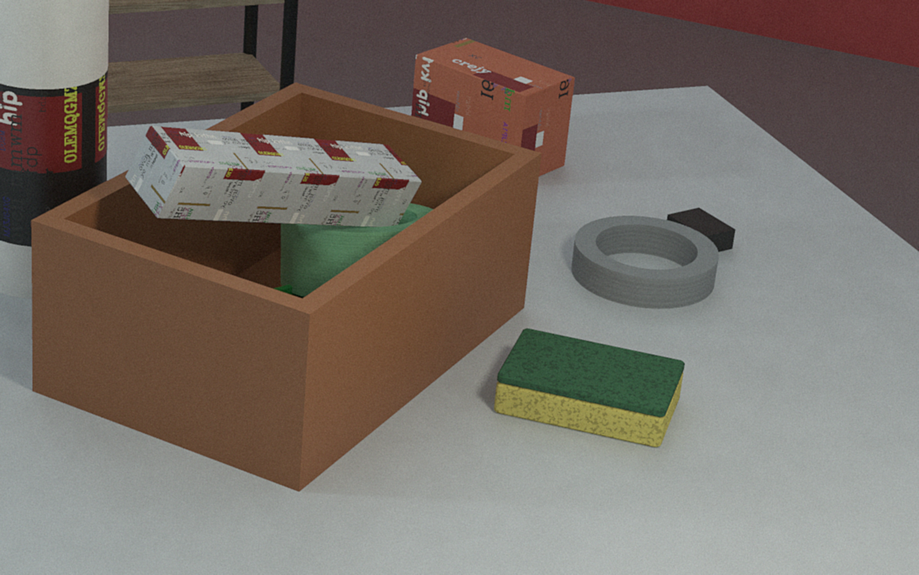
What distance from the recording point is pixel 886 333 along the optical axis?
1.502m

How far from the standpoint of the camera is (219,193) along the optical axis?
1279 millimetres

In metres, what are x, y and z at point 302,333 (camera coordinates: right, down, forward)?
(-0.090, 0.027, 1.201)

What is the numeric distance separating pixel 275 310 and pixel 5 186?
11.48 inches

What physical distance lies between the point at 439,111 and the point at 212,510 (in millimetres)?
572

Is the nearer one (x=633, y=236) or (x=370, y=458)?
(x=370, y=458)

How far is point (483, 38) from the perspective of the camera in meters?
4.515

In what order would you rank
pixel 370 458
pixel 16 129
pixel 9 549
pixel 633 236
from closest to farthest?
pixel 9 549, pixel 370 458, pixel 16 129, pixel 633 236

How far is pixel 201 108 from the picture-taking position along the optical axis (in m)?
4.022

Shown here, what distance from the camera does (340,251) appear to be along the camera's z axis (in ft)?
4.524

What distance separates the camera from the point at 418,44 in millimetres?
4448

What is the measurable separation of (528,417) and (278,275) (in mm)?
247

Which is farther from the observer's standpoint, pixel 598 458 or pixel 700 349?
pixel 700 349

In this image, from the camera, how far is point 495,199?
1385 millimetres

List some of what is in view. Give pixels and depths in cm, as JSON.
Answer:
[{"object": "sponge", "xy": [589, 387], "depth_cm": 133.3}]

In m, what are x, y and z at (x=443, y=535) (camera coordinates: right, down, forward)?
(-0.009, 0.145, 1.218)

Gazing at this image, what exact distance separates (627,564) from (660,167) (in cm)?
59.7

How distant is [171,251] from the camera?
140.0 centimetres
